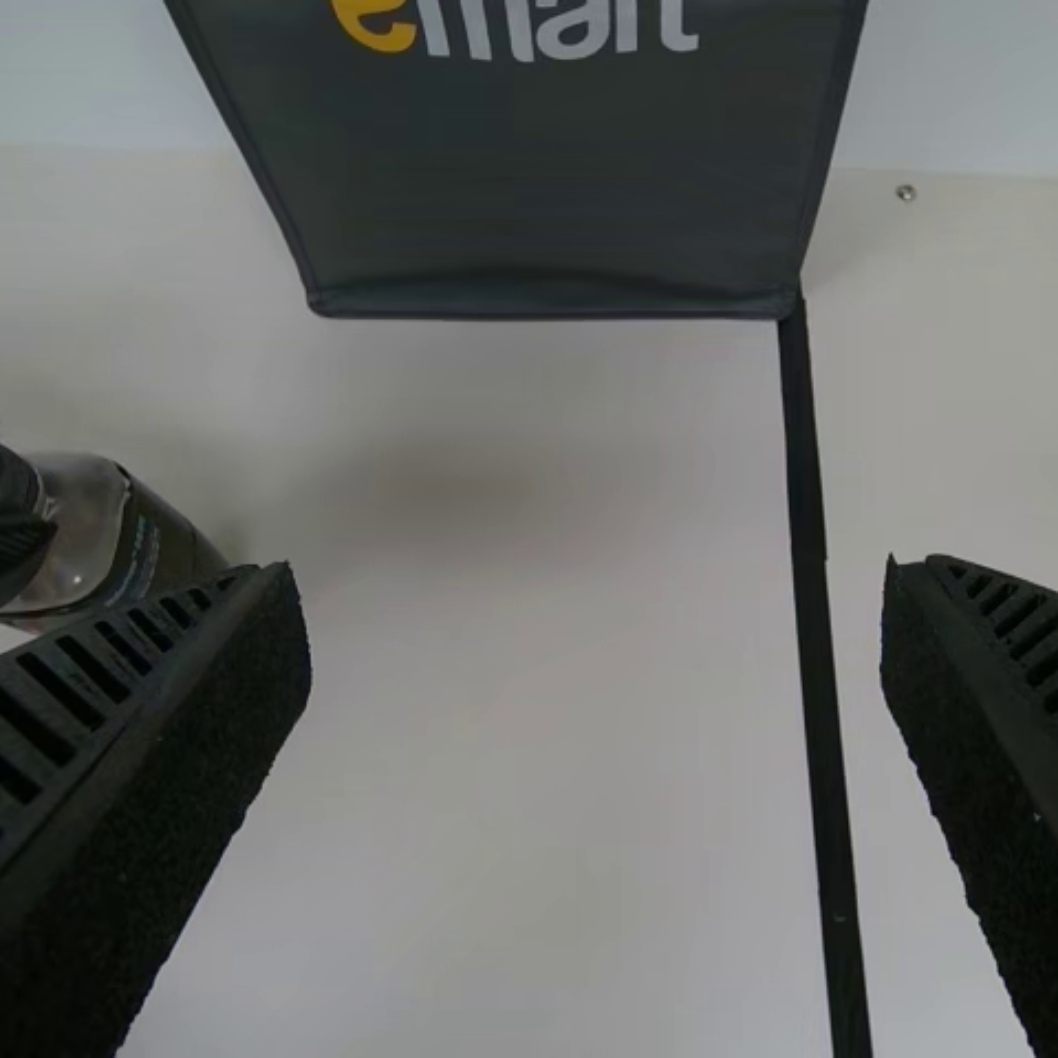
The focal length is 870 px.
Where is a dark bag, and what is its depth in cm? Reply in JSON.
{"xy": [461, 159], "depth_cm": 41.6}
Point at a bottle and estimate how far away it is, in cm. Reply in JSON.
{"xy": [113, 545], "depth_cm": 34.8}
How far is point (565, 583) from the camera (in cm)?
46.0
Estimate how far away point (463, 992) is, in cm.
37.7
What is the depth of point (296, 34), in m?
0.358
